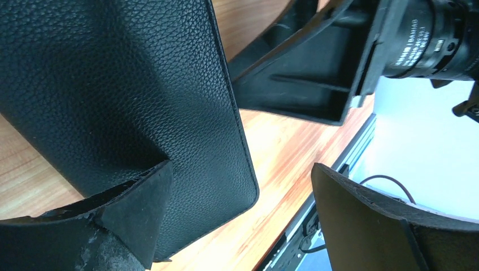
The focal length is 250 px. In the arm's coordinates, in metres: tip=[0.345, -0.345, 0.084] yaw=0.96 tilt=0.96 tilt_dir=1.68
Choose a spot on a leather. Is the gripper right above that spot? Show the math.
Leather: pixel (117, 100)
Where the gripper would land: (219, 157)
Offset right in the picture ≈ -0.056 m
Offset up in the picture ≈ 0.043 m
Picture right, in the arm's axes = (cos(yaw), sin(yaw)) = (cos(0.96), sin(0.96)) = (0.574, 0.819)
Picture up, in the arm's axes = (-sin(yaw), cos(yaw)) = (-0.819, 0.574)
Move = offset right × picture right + offset up × picture up = -0.056 × (0.574, 0.819) + 0.043 × (-0.819, 0.574) = (-0.067, -0.021) m
Goal = tip + move = (0.345, -0.345) + (-0.067, -0.021) = (0.278, -0.366) m
Distance to move = √((-0.067)² + (-0.021)²) = 0.070 m
Lined up (within 0.02 m)? 0.070 ≥ 0.02, so no
